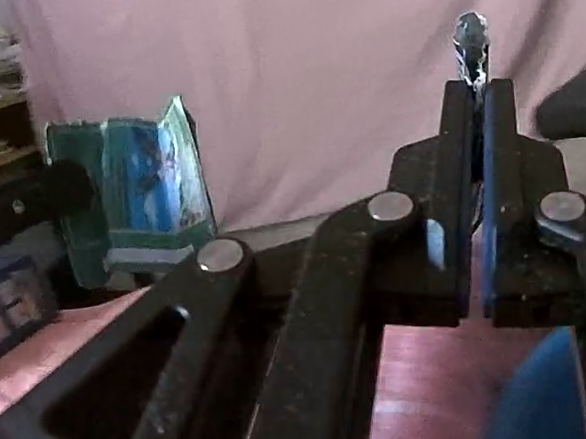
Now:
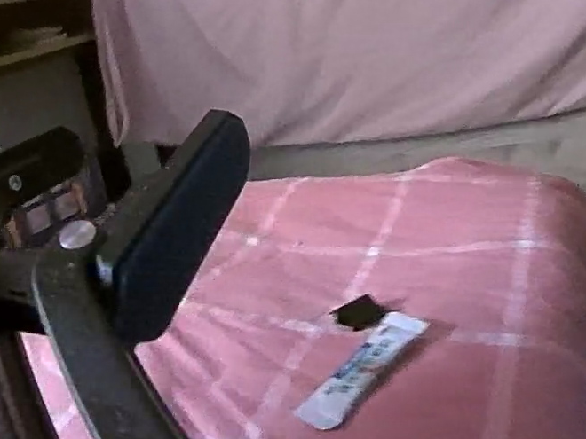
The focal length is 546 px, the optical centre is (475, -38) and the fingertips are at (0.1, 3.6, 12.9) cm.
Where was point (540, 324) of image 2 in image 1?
[425, 390]
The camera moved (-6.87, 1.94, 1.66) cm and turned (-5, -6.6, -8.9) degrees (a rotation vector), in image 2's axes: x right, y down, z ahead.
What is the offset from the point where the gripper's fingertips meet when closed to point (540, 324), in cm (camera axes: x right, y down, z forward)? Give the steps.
Same point in image 1: (425, 390)
Lens distortion: too large to triangulate
Depth ≈ 23.9 cm
Right of the camera ≈ 3.4 cm
Down from the camera ≈ 19.0 cm
Offset = (right, down, depth) − fingertips = (3.4, 19.0, 23.9) − (0.1, 3.6, 12.9) = (3.3, 15.4, 11.0) cm
Between the fingers? no
